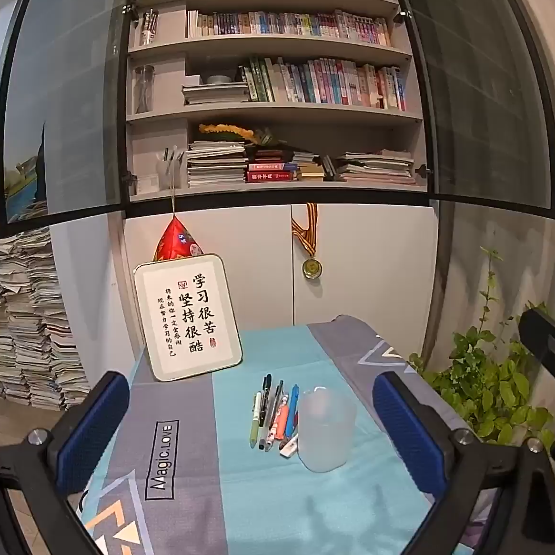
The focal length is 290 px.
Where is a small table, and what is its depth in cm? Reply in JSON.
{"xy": [253, 504], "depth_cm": 28.9}
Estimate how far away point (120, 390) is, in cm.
9.8
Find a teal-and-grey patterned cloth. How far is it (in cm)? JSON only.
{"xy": [277, 528], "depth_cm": 25.3}
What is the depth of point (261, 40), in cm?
70.2
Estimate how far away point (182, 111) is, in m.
0.76
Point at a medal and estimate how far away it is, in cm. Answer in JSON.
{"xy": [313, 267], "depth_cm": 88.1}
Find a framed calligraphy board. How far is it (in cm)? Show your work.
Position in the image: (189, 318)
Opposite edges: (175, 259), (199, 375)
Size in pixels = √((199 - 175)² + (375 - 259)²) = 118 px
Real size ≈ 24.2 cm
Distance = focal length × real size / size in pixels = 290 × 24.2 / 118 = 59.5 cm
